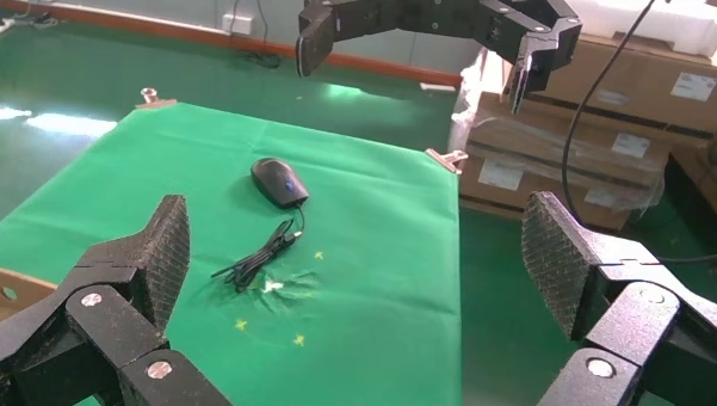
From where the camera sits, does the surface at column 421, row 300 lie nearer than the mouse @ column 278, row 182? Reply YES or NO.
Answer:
YES
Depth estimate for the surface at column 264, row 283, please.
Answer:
62.3 cm
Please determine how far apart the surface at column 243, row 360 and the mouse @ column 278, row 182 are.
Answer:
30.2 cm
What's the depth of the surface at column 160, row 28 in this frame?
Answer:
320.8 cm
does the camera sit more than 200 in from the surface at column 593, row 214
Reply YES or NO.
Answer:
NO
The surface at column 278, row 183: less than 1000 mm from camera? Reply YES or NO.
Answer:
YES
